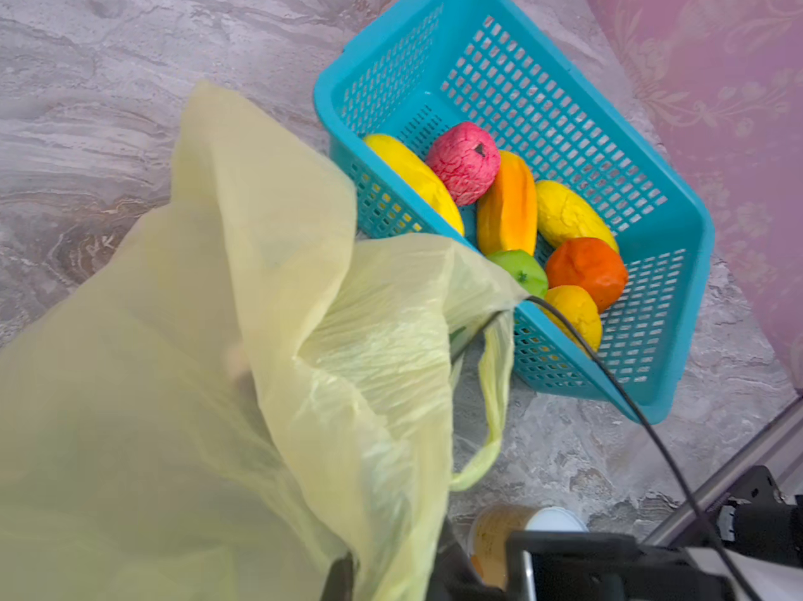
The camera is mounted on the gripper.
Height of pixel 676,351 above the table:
10.5 cm.
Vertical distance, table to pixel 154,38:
0.0 cm.
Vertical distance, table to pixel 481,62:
5.7 cm.
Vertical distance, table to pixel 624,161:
8.2 cm.
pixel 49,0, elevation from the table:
0.0 cm.
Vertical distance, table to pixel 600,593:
18.6 cm.
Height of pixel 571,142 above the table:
6.5 cm.
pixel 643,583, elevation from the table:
19.8 cm.
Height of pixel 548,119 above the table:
6.4 cm.
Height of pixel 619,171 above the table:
7.7 cm.
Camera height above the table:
32.9 cm.
